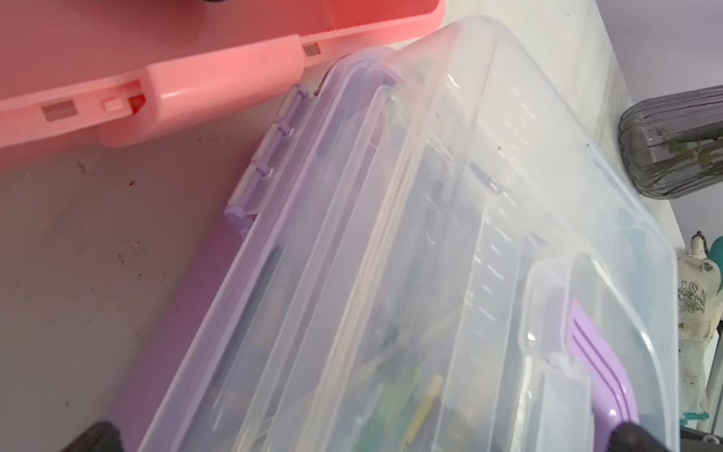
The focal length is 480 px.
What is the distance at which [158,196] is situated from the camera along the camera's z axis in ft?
0.627

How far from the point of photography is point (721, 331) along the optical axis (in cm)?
64.8

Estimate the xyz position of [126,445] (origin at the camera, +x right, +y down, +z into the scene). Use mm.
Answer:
(-80, 69, 175)

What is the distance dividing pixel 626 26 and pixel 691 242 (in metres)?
0.274

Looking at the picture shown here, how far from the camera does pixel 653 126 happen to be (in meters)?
0.497

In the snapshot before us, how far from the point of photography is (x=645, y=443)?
0.089 meters

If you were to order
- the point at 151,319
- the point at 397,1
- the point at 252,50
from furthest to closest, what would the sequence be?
the point at 397,1 > the point at 151,319 > the point at 252,50

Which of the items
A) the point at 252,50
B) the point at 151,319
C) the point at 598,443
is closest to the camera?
the point at 252,50

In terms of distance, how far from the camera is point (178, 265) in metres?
0.192

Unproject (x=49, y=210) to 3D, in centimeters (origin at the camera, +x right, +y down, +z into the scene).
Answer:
(-10.6, -0.6, 16.7)

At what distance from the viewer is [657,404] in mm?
176

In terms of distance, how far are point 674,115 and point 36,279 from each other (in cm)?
55.3

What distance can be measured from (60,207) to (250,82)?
8.6 cm

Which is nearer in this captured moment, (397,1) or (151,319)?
(151,319)

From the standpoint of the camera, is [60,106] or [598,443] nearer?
[60,106]

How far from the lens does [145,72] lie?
0.387ft

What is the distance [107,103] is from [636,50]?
0.671m

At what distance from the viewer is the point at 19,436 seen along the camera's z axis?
0.157 meters

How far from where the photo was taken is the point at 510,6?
40.0 cm

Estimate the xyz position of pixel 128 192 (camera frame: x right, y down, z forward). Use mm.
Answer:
(-88, -13, 184)

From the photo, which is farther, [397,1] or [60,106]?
[397,1]

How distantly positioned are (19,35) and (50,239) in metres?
0.068

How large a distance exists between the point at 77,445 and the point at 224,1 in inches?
7.38
